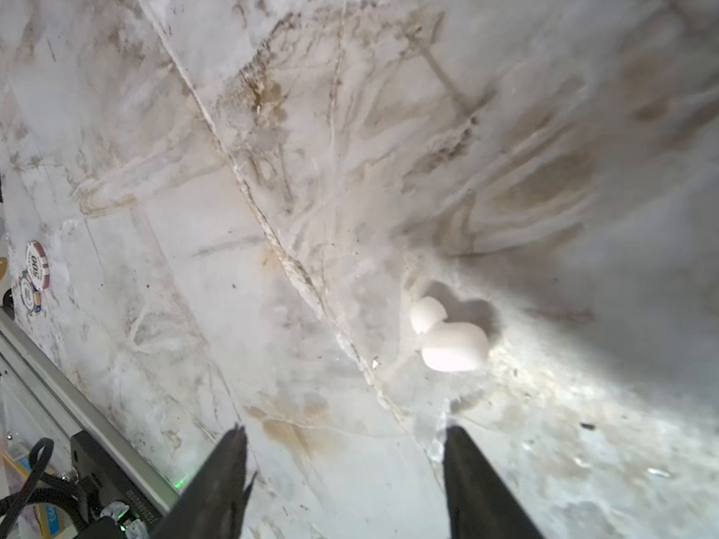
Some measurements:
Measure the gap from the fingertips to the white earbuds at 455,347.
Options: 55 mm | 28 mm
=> 55 mm
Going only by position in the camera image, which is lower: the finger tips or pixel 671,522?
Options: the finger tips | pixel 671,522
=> pixel 671,522
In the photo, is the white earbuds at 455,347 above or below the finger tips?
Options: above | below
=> above
